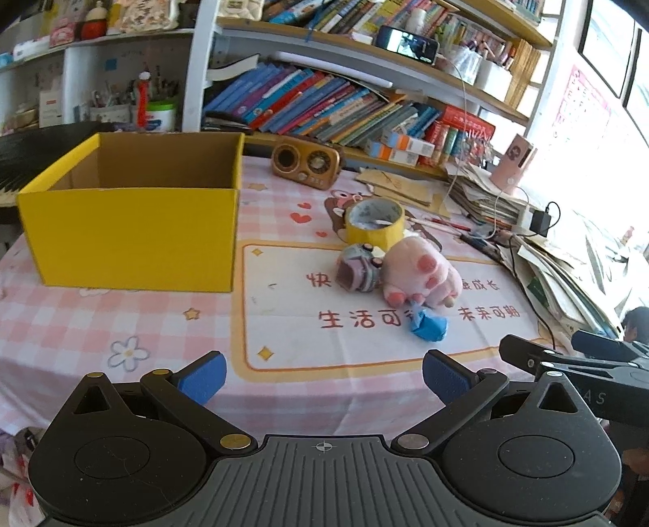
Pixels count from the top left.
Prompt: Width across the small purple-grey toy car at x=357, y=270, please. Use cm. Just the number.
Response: 5.0

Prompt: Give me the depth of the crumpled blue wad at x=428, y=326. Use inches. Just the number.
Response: 12.5

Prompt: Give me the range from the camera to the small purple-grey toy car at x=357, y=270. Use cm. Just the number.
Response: 34.0

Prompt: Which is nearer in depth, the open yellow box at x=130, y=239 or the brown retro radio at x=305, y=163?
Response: open yellow box

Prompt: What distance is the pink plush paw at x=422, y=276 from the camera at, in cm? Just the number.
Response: 32.4

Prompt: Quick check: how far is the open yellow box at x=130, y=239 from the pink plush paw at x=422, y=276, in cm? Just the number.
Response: 30.3

